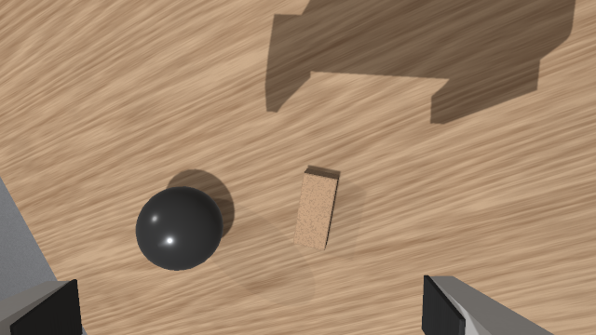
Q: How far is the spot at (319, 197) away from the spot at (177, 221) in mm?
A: 106 mm
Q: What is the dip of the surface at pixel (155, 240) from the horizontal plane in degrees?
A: 7 degrees
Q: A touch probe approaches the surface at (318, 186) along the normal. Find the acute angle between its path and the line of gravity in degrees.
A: 0 degrees
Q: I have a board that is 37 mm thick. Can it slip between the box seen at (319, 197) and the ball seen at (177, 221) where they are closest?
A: yes
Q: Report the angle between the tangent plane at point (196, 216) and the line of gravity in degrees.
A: 26 degrees
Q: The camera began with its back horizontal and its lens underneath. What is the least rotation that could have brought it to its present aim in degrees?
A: 19 degrees
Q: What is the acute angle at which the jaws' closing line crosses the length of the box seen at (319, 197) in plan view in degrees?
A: 81 degrees
